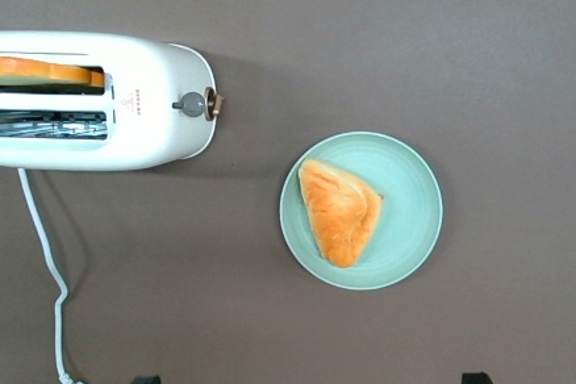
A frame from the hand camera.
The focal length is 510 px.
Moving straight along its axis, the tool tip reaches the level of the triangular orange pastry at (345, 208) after 0.439 m.
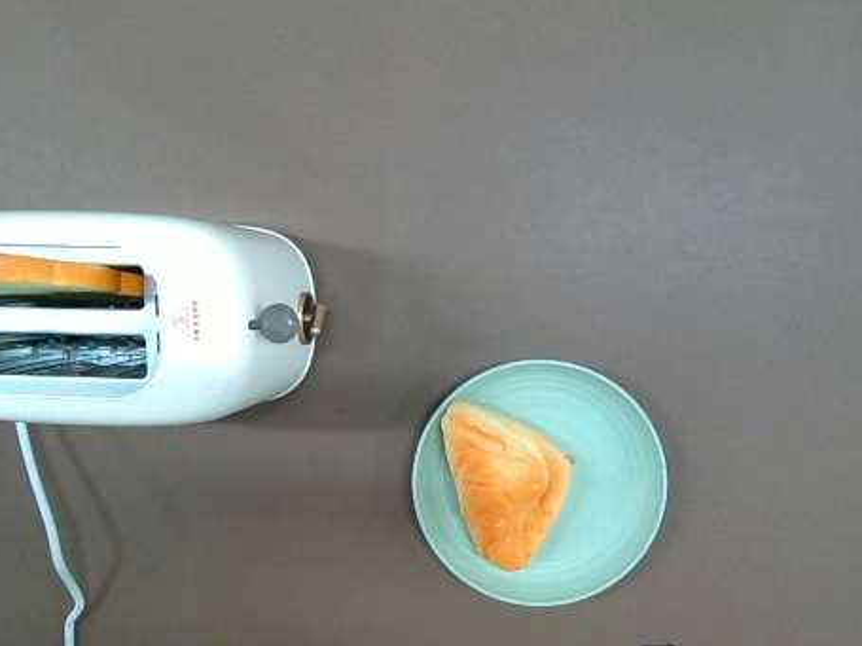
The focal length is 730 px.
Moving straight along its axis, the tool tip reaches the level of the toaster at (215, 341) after 0.283 m.
